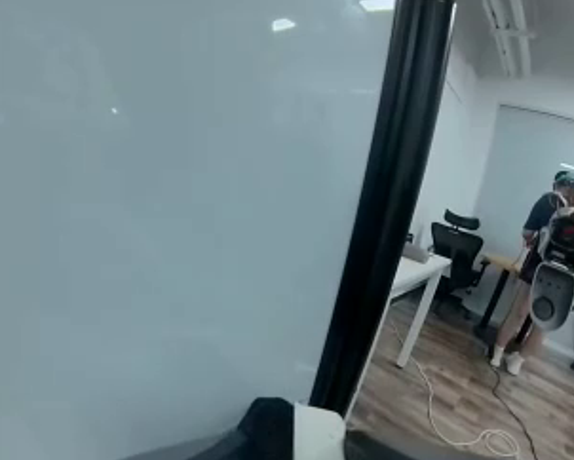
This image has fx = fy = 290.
The point at (443, 403) or the point at (170, 240): which one is farther away from the camera?
Answer: The point at (443, 403)
How far is the point at (289, 424) from where the picture was taken? No need to be exact.
Answer: 0.09 m
What margin of depth does the point at (491, 238) have over the point at (246, 227)? No need to be exact.
Answer: 2.66 m
I wonder if the point at (344, 92) is further away from the camera than the point at (426, 215).
Answer: No
How far is the point at (491, 238) away from the point at (246, 227)? No need to be exact.
Answer: 3.46 m
